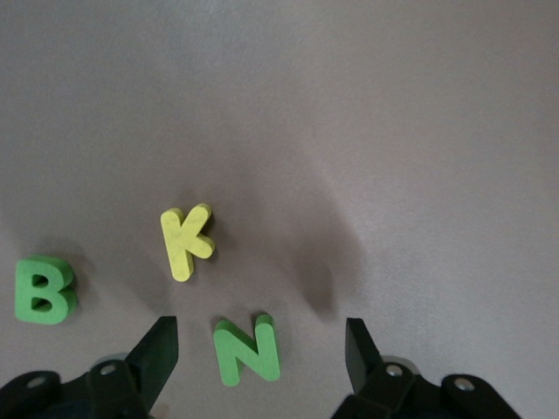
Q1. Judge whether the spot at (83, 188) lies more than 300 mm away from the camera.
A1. no

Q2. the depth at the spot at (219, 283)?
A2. Around 164 mm.

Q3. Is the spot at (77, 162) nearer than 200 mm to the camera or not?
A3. yes

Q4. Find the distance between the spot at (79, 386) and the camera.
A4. Looks like 107 mm.

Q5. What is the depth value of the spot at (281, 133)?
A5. It's roughly 151 mm from the lens.

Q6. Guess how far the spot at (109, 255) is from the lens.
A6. 161 mm from the camera.

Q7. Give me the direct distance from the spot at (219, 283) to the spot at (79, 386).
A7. Looks like 70 mm.

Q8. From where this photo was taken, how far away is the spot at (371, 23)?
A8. 144 mm from the camera.

